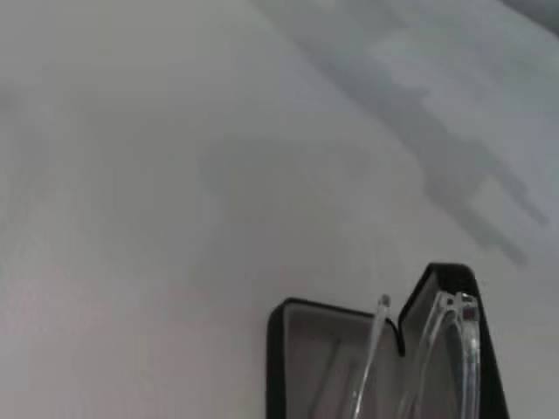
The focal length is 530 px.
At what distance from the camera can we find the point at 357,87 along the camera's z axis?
39.2 centimetres

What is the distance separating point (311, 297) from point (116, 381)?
10.3cm

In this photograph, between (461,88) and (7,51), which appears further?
(461,88)

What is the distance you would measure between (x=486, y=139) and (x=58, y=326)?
0.360 meters

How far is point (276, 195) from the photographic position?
0.967ft

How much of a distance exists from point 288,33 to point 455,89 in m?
0.164

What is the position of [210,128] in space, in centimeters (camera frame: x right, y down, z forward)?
(-4.2, -4.6, 29.8)

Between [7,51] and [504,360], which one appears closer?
[7,51]

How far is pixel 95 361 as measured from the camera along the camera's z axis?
0.203m

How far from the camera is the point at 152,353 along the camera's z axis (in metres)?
0.215

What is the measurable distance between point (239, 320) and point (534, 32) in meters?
0.554

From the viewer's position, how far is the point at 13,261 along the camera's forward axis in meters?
0.208

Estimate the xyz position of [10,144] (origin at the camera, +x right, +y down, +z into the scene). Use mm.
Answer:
(-121, -29, 235)

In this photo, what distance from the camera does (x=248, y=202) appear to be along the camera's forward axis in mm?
283

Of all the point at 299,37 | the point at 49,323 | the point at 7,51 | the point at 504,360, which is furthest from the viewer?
the point at 299,37

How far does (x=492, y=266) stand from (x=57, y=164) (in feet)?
0.892

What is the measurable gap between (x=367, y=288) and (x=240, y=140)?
110mm

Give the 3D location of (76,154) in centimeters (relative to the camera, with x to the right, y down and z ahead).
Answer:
(-9.7, -2.6, 24.8)

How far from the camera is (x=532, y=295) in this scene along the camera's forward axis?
35.8cm

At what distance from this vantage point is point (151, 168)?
26.4 centimetres

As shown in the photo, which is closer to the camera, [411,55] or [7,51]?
[7,51]

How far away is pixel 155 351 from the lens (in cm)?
21.6

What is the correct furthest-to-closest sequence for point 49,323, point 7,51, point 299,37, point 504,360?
1. point 299,37
2. point 504,360
3. point 7,51
4. point 49,323
